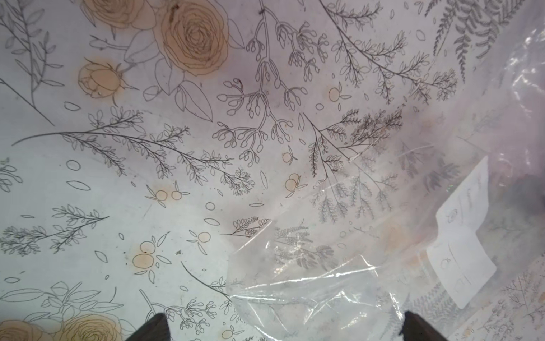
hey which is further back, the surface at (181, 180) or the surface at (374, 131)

the surface at (374, 131)

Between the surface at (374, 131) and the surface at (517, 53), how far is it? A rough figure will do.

16 centimetres

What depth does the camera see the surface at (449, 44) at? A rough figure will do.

19 centimetres

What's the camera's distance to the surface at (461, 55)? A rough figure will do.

20 centimetres

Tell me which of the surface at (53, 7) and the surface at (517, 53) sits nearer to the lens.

the surface at (53, 7)

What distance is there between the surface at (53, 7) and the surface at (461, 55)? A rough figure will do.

27 centimetres

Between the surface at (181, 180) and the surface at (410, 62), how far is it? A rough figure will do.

19 centimetres

